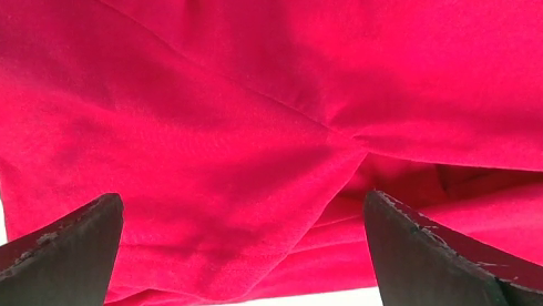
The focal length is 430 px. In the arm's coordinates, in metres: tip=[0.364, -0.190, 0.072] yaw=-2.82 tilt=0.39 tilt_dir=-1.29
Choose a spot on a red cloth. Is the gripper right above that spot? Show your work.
Red cloth: at (236, 65)
Where the gripper would land: (240, 159)
Error right in the image ≈ -0.001 m
Error up in the image ≈ 0.038 m
Image right, in the arm's axes = (cos(yaw), sin(yaw)) = (cos(-2.82), sin(-2.82)) = (-0.949, -0.316)
Image up, in the arm's axes = (-sin(yaw), cos(yaw)) = (0.316, -0.949)
Move = error right * image right + error up * image up = -0.001 * (-0.949, -0.316) + 0.038 * (0.316, -0.949) = (0.013, -0.036) m
Goal = tip + move = (0.364, -0.190) + (0.013, -0.036) = (0.377, -0.226) m
Distance to move = sqrt(0.013^2 + (-0.036)^2) = 0.038 m
Lined up (within 0.02 m)? 0.038 >= 0.02, so no
